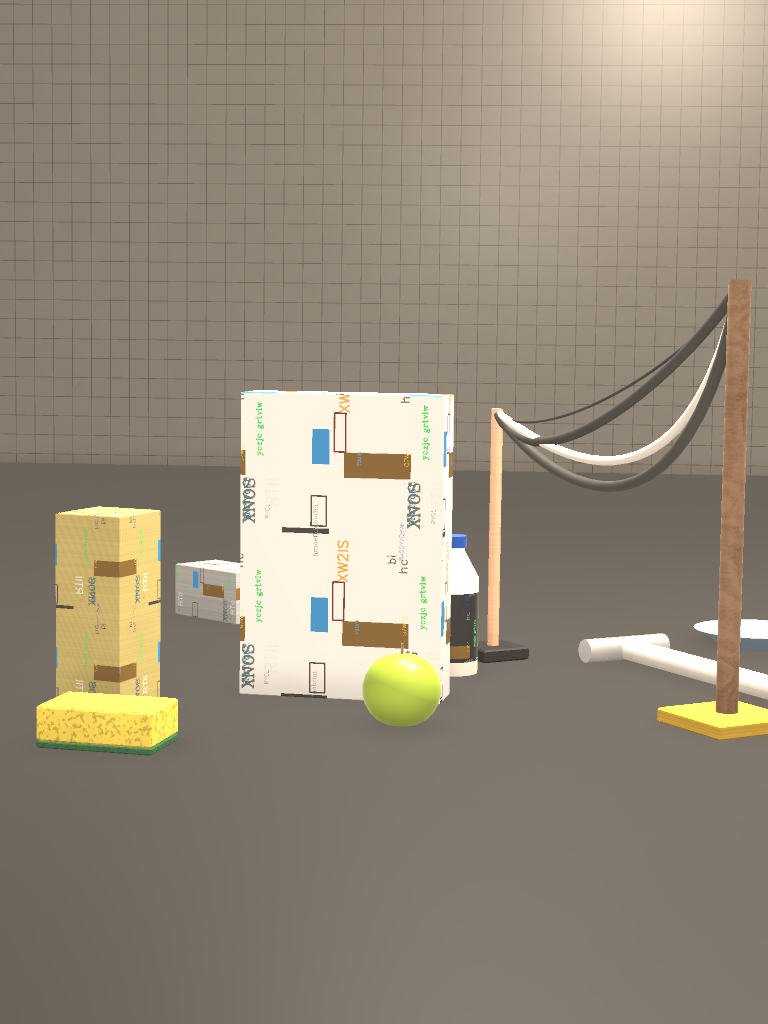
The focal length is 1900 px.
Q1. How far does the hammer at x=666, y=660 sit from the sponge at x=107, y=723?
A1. approximately 0.70 m

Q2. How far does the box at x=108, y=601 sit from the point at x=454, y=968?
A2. approximately 0.72 m

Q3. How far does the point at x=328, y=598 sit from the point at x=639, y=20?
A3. approximately 3.30 m

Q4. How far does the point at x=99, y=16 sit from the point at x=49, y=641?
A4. approximately 3.07 m

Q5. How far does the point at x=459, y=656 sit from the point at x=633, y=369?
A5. approximately 2.97 m

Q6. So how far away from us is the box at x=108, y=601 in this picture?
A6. approximately 1.77 m

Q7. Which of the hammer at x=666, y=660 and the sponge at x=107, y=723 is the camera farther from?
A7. the hammer

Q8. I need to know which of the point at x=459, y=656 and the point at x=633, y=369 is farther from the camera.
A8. the point at x=633, y=369

